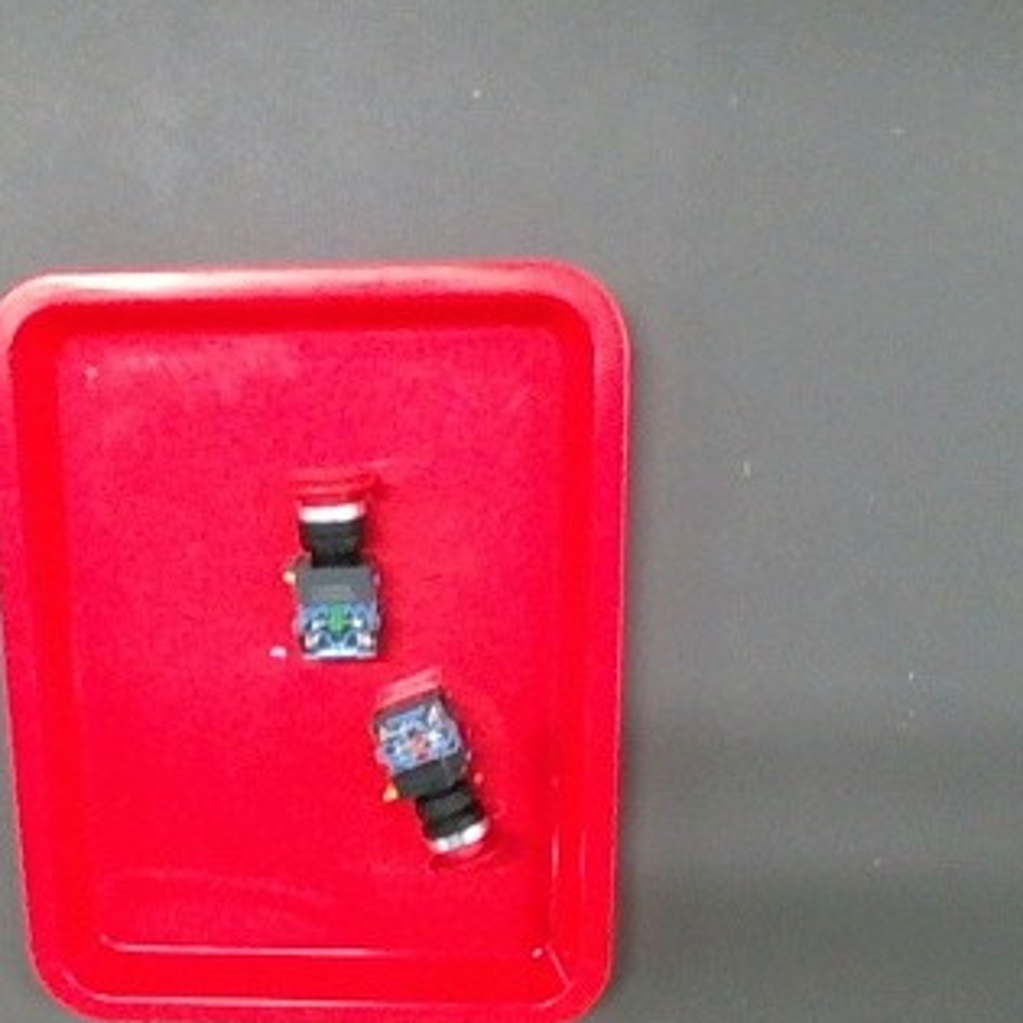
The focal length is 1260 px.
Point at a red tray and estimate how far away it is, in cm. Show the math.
Location: (222, 865)
Edge pixels: (305, 271), (305, 1021)
Size in the image = 1021 - 271 = 750 px
True size ~ 32.8 cm
Distance = focal length * true size / size in the image = 1260 * 32.8 / 750 = 55.1 cm
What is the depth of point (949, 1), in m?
0.482
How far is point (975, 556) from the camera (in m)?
0.532
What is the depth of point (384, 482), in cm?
54.2
